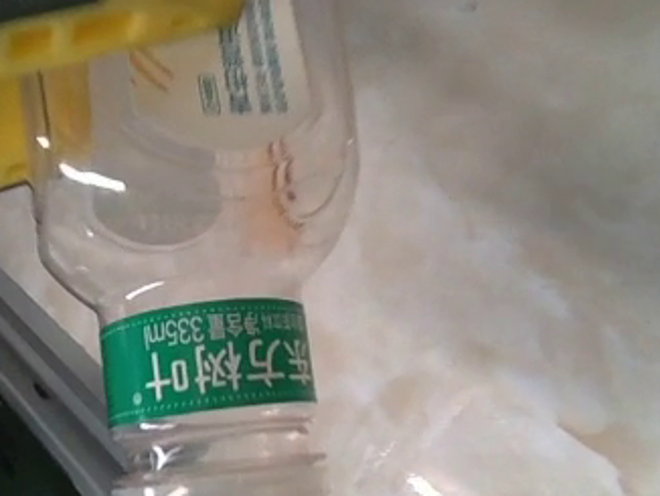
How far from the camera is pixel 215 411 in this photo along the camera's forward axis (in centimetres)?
12.8

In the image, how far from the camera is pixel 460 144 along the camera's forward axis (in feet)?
0.787

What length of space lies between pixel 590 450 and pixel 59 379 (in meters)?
0.242

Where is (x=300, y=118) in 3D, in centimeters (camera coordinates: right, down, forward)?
(-0.6, -2.3, 14.7)

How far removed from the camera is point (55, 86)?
14.0cm

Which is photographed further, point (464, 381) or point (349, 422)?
point (349, 422)

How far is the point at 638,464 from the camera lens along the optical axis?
196 millimetres

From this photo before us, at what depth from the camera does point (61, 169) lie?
0.141m

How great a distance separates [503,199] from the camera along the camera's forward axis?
0.752ft

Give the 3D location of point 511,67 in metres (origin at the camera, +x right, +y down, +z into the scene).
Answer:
(0.049, -0.049, 0.234)

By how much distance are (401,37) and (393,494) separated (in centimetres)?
13.9

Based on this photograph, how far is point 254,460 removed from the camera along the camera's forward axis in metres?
0.130

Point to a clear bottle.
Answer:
[201, 233]

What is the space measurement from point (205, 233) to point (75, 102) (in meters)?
0.033

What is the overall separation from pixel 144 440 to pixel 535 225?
0.131m

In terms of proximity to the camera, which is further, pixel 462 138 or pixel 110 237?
pixel 462 138

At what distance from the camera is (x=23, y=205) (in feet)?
1.267

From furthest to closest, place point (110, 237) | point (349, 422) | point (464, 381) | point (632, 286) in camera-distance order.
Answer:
point (349, 422)
point (464, 381)
point (632, 286)
point (110, 237)
